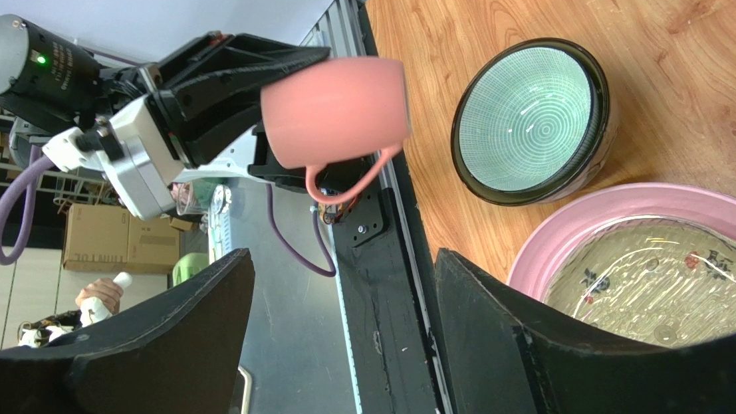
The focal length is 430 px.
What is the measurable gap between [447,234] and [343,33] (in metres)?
0.382

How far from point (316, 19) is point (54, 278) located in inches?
141.84

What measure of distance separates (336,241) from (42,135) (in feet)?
1.204

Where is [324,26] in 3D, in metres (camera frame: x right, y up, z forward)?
(-0.072, 0.301, 0.711)

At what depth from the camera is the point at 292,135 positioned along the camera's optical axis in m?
0.308

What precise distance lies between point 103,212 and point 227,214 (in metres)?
3.065

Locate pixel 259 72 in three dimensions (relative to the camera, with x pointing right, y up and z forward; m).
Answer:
(-0.077, 0.096, 0.299)

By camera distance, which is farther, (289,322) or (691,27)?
(289,322)

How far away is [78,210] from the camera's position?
3283 mm

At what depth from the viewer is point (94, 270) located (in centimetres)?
332.1

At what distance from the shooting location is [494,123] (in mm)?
373

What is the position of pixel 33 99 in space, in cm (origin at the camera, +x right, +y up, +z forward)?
(-21.9, 7.1, 26.6)

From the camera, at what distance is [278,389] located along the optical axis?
0.674 m

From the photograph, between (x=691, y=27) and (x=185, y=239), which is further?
(x=185, y=239)

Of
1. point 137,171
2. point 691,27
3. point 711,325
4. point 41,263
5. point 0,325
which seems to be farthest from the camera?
point 41,263

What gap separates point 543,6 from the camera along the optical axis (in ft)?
1.337

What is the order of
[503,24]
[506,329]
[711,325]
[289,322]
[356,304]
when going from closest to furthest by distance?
1. [506,329]
2. [711,325]
3. [503,24]
4. [356,304]
5. [289,322]

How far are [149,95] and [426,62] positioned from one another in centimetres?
34.0

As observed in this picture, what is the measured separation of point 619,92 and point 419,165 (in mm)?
214

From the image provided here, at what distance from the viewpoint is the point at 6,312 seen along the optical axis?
2.988m

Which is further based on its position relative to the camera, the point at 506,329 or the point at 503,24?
the point at 503,24

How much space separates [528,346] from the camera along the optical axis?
0.072 metres

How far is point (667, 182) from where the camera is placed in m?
0.313
